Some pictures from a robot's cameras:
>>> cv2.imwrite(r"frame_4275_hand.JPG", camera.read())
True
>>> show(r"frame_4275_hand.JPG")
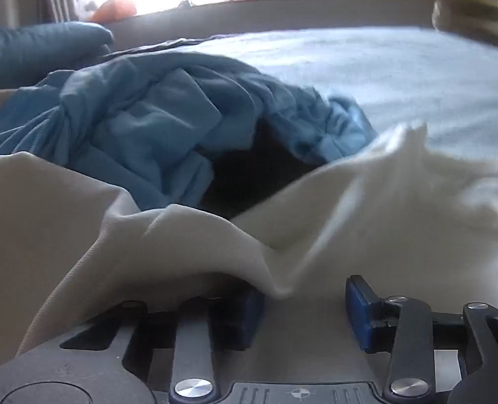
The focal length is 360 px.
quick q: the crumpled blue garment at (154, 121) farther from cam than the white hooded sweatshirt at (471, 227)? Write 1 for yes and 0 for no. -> 0
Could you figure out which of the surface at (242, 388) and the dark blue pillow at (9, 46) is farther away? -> dark blue pillow at (9, 46)
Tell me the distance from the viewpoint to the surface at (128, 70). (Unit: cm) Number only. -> 18.9
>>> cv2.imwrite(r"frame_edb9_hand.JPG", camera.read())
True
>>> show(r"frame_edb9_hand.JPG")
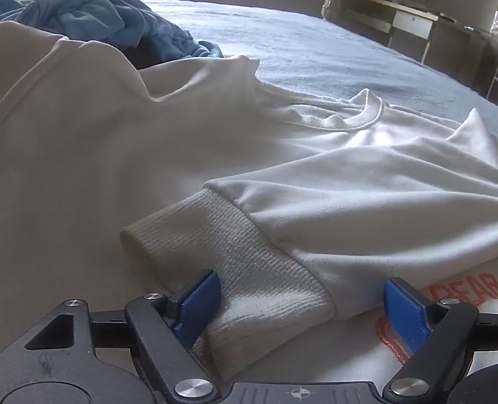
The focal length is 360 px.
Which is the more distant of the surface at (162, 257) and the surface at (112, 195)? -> surface at (112, 195)
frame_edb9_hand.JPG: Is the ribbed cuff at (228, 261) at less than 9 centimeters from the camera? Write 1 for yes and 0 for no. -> 0
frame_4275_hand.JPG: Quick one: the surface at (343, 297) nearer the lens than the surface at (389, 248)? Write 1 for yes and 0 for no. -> 1
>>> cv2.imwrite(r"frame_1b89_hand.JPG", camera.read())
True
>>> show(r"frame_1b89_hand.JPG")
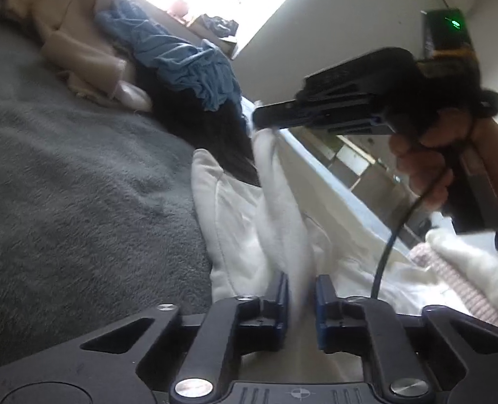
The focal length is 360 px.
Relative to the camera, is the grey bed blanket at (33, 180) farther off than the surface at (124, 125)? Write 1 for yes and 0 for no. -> 0
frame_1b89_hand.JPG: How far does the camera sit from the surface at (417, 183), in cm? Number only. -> 26.0
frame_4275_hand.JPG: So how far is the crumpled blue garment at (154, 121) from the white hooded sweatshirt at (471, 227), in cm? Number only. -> 19.2
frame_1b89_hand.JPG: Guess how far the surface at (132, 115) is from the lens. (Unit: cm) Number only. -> 36.3
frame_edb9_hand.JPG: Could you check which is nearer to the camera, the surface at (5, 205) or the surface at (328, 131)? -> surface at (5, 205)
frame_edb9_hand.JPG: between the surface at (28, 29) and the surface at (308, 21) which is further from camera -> surface at (308, 21)
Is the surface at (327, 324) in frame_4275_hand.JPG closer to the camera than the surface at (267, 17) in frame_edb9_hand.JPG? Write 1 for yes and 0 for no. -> 1
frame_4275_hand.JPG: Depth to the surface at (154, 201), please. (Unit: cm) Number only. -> 15.7
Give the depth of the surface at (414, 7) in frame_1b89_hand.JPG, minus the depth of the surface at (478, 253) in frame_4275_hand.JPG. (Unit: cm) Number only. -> 221.0
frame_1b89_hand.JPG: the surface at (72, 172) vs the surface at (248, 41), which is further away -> surface at (248, 41)
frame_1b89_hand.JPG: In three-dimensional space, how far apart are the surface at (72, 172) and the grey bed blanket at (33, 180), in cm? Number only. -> 3.2
